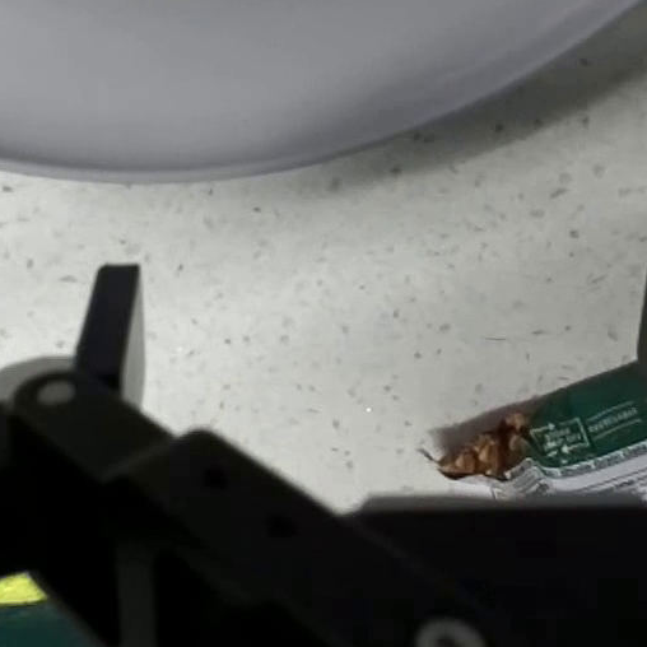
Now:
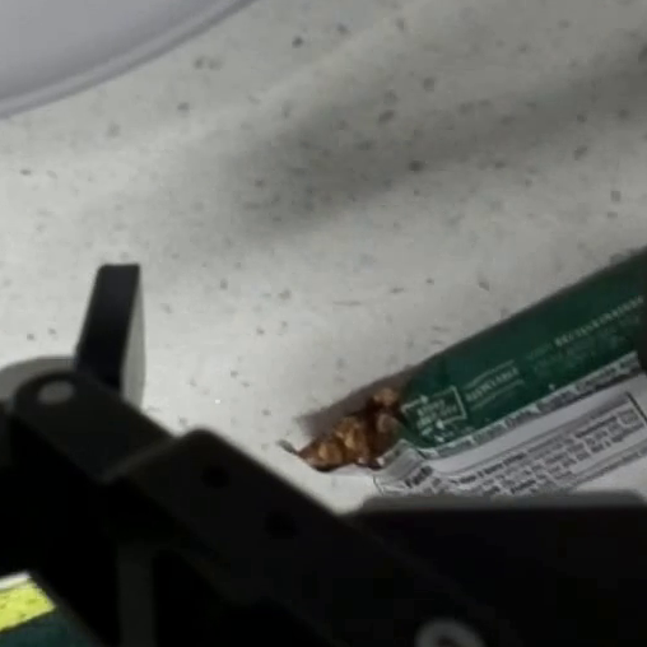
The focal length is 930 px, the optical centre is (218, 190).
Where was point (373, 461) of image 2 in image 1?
[501, 474]
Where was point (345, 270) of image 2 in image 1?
[499, 312]
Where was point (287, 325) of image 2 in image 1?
[440, 352]
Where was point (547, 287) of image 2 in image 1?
out of view
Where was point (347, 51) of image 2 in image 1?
[537, 138]
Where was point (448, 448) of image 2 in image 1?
[571, 470]
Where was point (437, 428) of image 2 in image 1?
[562, 452]
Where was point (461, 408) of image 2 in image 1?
[584, 437]
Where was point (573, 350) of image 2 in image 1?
out of view
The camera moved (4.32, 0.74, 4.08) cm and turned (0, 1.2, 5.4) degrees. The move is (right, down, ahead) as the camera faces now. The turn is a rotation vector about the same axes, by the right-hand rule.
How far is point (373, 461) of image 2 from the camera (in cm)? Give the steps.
In image 1: (501, 474)
Lens distortion: small
Without the rotation = (501, 474) rotated by (0, -1.2, -5.4) degrees = (505, 445)
Parallax in x = 505 - 373 = 132 px
Pixels from centre = 505 - 218 = 287 px
Depth = (focal length × move right - pixels from centre × move ahead) / parallax = (930 × 4.32 - 287 × 4.08) / 132 = (4017.6 - 1170.96) / 132 = 2846.64 / 132 = 21.6 cm
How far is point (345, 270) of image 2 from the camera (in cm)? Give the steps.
In image 1: (499, 312)
Lens distortion: small
Without the rotation = (499, 312) rotated by (0, -1.2, -5.4) degrees = (488, 285)
Parallax in x = 488 - 345 = 143 px
Pixels from centre = 488 - 218 = 270 px
Depth = (focal length × move right - pixels from centre × move ahead) / parallax = (930 × 4.32 - 270 × 4.08) / 143 = (4017.6 - 1101.6) / 143 = 2916 / 143 = 20.4 cm
